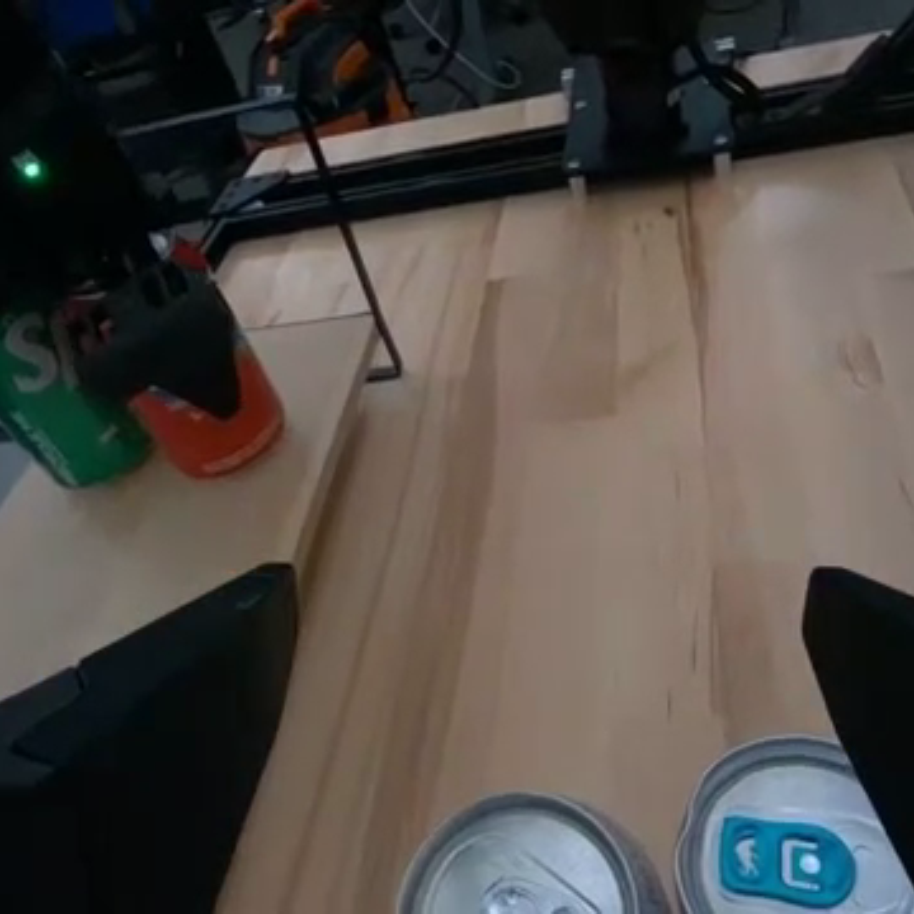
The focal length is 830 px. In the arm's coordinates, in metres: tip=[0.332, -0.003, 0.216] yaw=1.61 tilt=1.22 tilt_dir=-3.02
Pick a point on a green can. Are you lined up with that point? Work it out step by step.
Green can: pixel (62, 417)
Where the gripper would land if it went straight down: below the picture
Gap right in the picture: about -0.250 m
Gap up in the picture: about 0.253 m
Picture right, in the arm's axes = (cos(yaw), sin(yaw)) = (cos(1.61), sin(1.61)) = (-0.039, 0.999)
Picture up, in the arm's axes = (-sin(yaw), cos(yaw)) = (-0.999, -0.039)
Move = gap right * picture right + gap up * picture up = -0.250 * (-0.039, 0.999) + 0.253 * (-0.999, -0.039) = (-0.243, -0.260) m
New position = tip + move = (0.332, -0.003) + (-0.243, -0.260) = (0.089, -0.263) m
Length of the move = sqrt((-0.243)^2 + (-0.260)^2) = 0.356 m
Lined up (within 0.02 m)? 0.356 >= 0.02, so no
